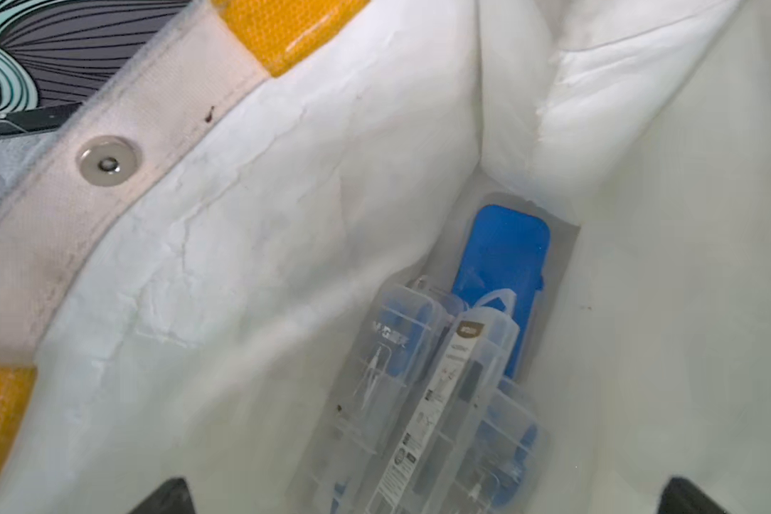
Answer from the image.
How far should I advance the hand so its fingertips are level with the canvas bag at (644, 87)?
[A] 6.9 centimeters [B] 10.4 centimeters
-> B
Do I correct left or right to get aligned with the canvas bag?
[A] left [B] right
-> B
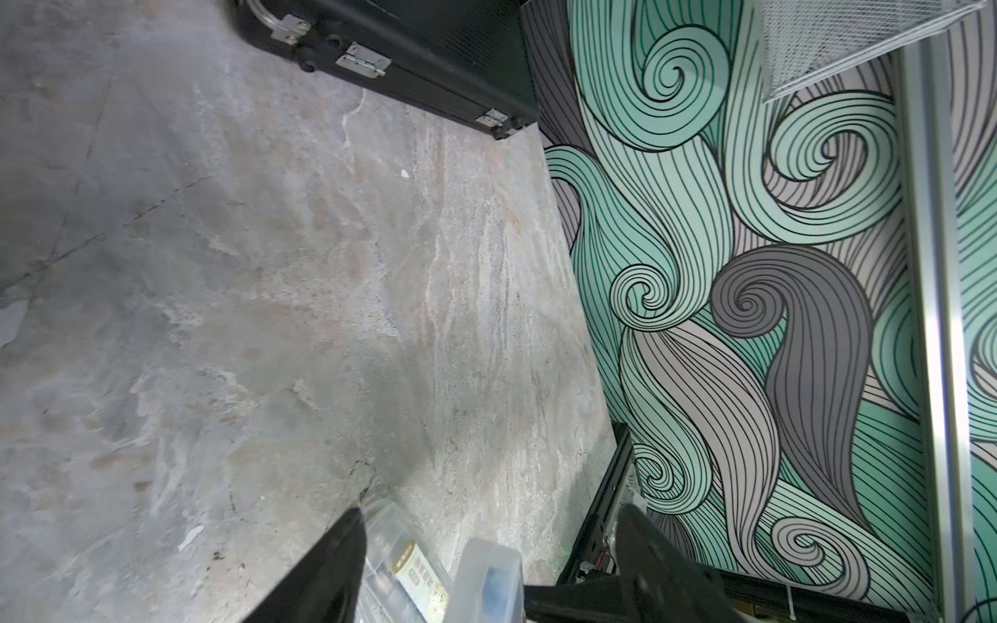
How far should I advance the hand so its fingertips are level with the black hard case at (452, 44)?
[A] 91.9 centimeters [B] 63.1 centimeters [C] 43.3 centimeters [D] 29.7 centimeters
-> D
Do I correct left or right to get aligned with the black hard case?
[A] left [B] right
-> A
